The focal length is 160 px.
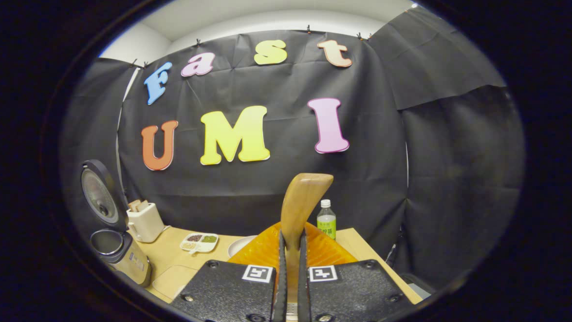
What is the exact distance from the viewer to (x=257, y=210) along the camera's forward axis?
2.268ft

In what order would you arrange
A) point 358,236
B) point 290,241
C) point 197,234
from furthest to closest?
point 197,234 → point 358,236 → point 290,241

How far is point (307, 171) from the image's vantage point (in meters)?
0.69

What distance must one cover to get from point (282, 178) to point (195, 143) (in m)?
0.47

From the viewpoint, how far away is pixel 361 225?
694 millimetres

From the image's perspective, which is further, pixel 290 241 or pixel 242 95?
pixel 242 95

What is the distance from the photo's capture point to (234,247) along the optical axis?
1.539 ft

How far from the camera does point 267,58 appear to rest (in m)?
0.69

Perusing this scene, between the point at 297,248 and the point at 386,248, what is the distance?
103.3 cm

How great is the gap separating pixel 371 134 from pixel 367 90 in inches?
10.88

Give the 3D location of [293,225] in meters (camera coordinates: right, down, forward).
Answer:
(0.005, 0.050, 0.101)

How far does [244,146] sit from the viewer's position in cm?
69.4

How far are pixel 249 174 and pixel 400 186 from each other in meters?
0.78

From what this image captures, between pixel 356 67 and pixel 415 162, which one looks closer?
pixel 415 162

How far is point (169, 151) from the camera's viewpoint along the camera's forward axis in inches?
26.09

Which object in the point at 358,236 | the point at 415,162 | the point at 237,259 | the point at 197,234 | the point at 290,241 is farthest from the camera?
the point at 415,162

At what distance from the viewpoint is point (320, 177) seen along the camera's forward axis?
0.10 m

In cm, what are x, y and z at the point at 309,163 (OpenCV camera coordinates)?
(10.3, 1.2, 68.7)

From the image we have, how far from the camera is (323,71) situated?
69.2 cm

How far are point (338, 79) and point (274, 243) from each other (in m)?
0.85

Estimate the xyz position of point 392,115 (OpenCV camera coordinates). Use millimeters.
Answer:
(561, -275, 666)

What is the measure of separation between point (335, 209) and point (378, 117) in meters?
0.57

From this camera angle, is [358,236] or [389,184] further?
[389,184]
